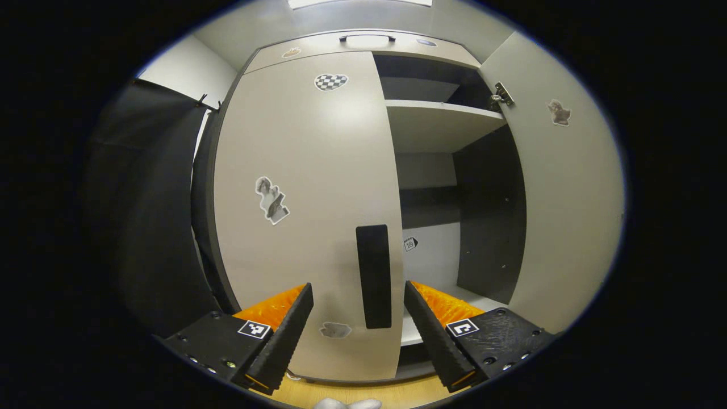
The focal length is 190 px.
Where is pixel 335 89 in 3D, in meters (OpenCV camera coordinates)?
(-0.036, -0.179, 0.194)

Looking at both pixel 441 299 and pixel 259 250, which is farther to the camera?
pixel 259 250

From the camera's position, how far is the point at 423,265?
0.487 m

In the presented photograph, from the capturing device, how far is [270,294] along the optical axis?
0.191 m

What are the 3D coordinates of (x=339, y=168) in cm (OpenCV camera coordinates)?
(-2.4, -4.8, 19.3)

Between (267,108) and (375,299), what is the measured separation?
0.976ft

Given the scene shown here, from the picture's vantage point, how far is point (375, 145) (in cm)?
19.4

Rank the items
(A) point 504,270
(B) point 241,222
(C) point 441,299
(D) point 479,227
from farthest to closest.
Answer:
(D) point 479,227, (A) point 504,270, (B) point 241,222, (C) point 441,299

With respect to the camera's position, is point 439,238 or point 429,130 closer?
point 429,130

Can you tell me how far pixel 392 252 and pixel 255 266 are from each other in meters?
0.170

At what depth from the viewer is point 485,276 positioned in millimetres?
343

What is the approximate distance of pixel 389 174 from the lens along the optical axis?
193 millimetres

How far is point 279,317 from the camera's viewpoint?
3.31 inches

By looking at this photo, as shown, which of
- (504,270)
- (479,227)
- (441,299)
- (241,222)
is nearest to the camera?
(441,299)

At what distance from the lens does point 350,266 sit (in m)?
0.193

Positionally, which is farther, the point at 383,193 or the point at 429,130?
the point at 429,130

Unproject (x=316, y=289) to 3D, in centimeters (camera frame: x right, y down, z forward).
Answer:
(-5.5, 11.2, 19.2)

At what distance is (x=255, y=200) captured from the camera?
0.190 meters

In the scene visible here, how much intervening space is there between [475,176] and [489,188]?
0.214ft

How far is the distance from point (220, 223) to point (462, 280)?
61.2 centimetres

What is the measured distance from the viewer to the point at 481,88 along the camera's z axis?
0.234 metres

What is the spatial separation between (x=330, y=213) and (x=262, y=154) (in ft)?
0.393

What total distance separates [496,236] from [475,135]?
9.96 inches
